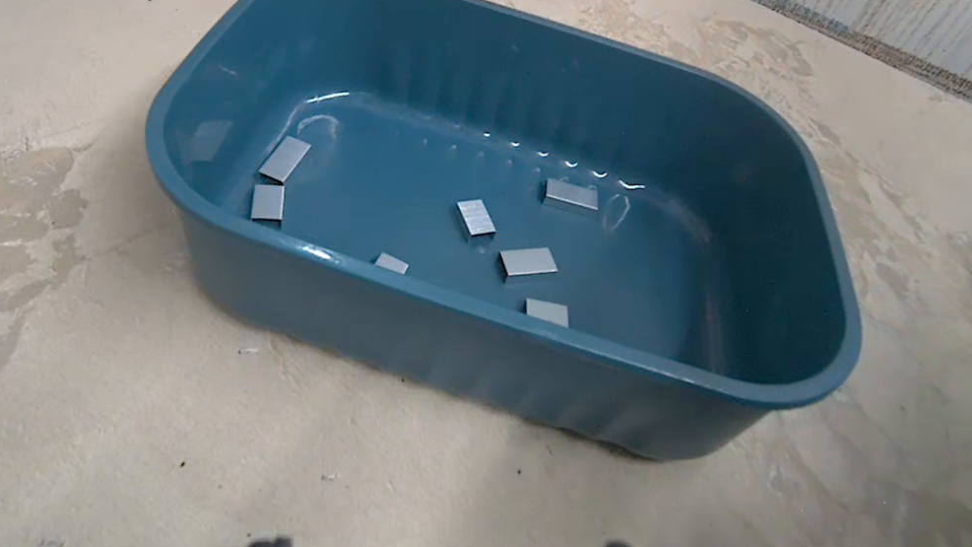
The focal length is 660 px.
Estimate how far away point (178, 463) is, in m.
0.211
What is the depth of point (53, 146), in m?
0.289
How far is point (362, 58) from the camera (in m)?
0.329
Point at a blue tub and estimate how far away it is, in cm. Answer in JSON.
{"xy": [446, 101], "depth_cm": 33.7}
